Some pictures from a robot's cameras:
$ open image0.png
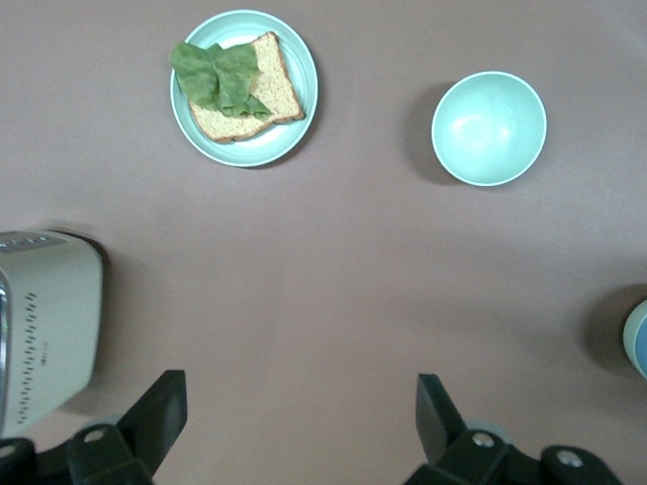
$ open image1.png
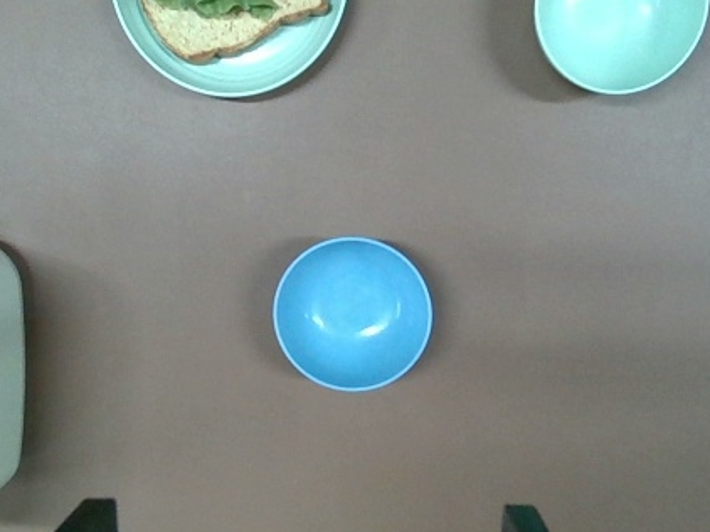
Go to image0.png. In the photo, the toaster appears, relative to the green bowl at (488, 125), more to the left.
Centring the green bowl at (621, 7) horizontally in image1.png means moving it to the left.
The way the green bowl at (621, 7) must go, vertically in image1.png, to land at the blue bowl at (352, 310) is down.
